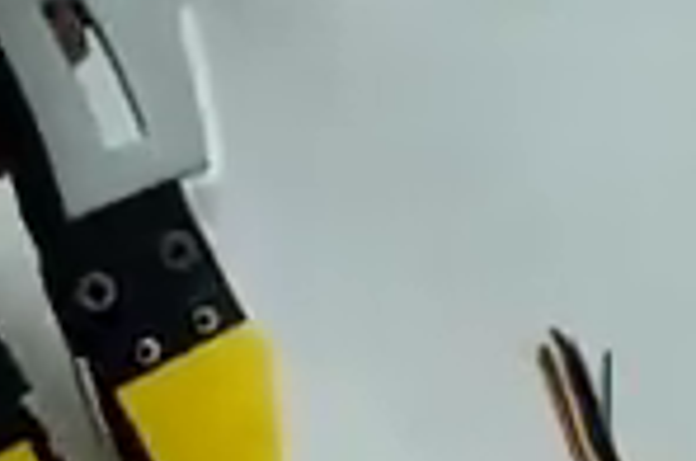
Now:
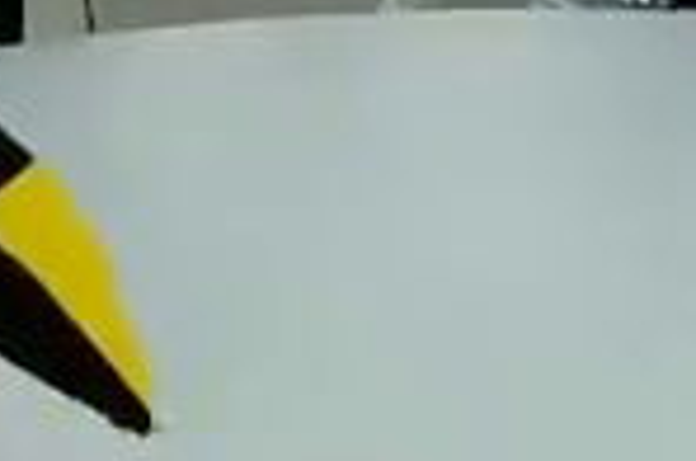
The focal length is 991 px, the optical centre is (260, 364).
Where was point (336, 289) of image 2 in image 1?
[606, 100]
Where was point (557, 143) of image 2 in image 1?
out of view
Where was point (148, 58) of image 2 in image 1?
out of view
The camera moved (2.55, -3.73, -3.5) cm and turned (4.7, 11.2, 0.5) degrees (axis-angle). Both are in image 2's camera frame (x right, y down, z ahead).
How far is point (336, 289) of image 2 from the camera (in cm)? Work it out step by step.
In image 1: (606, 100)
Lens distortion: too large to triangulate
Estimated depth ≈ 38.7 cm
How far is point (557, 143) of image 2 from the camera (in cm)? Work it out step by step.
In image 1: out of view, so can't triangulate
Estimated depth ≈ 55.6 cm
